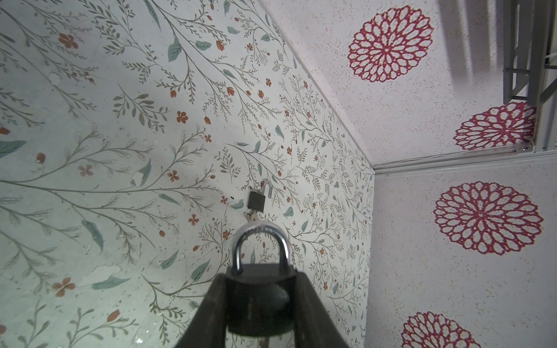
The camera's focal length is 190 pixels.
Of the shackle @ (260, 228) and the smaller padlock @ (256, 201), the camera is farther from the smaller padlock.
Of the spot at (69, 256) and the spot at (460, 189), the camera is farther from the spot at (460, 189).
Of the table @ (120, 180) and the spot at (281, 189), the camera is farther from the spot at (281, 189).
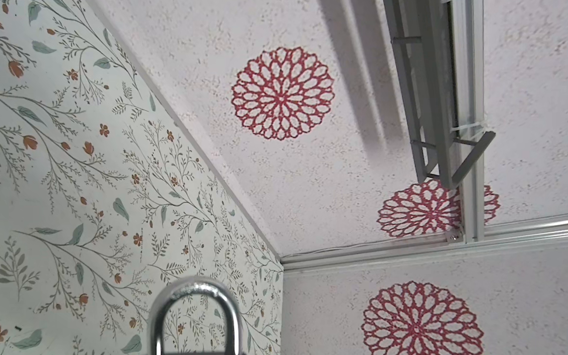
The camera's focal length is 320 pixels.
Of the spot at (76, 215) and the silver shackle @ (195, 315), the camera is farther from the silver shackle @ (195, 315).
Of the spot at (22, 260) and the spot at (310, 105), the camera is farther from the spot at (310, 105).
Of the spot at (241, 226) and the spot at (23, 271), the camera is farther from the spot at (241, 226).
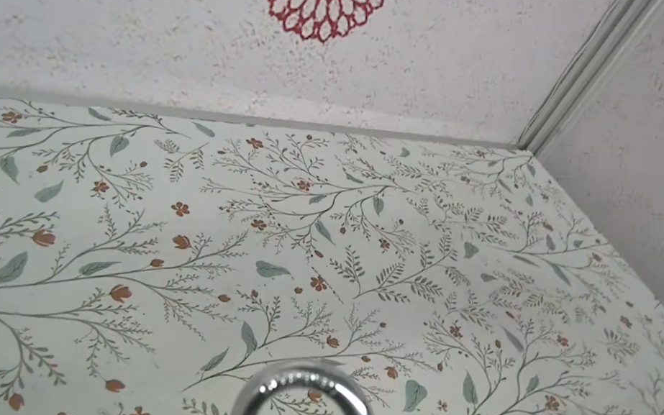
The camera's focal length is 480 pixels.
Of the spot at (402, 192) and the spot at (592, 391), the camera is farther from the spot at (402, 192).
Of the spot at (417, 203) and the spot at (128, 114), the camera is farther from the spot at (417, 203).
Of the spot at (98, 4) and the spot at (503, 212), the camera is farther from the spot at (503, 212).
